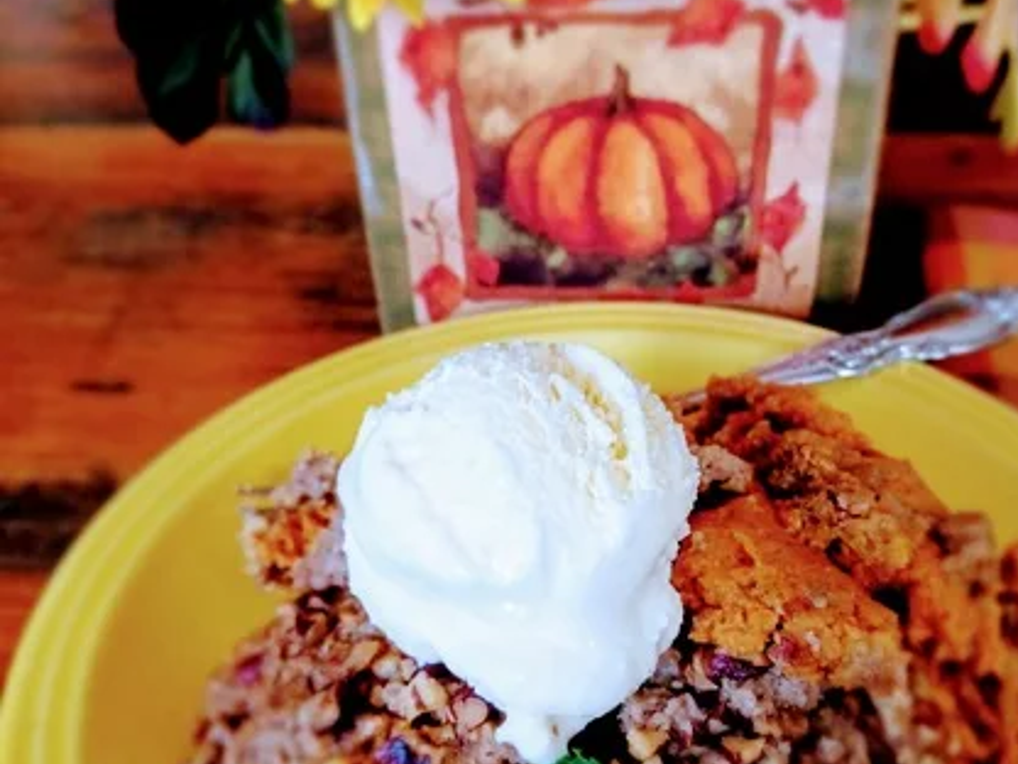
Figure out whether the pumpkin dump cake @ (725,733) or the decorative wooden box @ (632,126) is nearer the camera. the pumpkin dump cake
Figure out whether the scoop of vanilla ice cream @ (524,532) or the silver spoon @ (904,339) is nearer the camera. the scoop of vanilla ice cream
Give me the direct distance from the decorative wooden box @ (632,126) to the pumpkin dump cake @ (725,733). 0.161 meters
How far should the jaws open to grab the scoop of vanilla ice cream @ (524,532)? 0.057 meters
